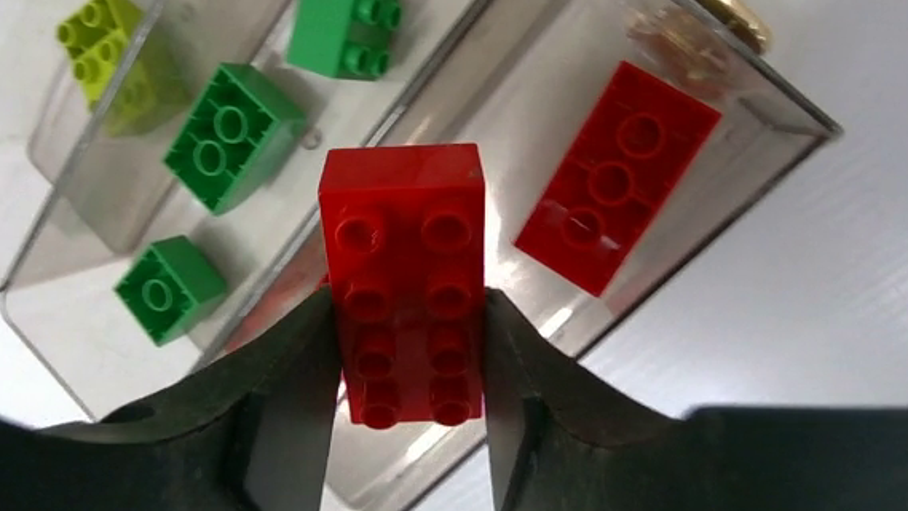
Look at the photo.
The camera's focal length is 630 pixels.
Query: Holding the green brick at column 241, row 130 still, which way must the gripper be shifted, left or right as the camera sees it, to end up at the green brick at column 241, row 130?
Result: left
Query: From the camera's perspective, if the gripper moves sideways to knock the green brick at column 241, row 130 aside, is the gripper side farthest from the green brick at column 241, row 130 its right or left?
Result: right
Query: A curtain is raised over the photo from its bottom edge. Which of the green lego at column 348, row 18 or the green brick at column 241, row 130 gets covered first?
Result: the green brick
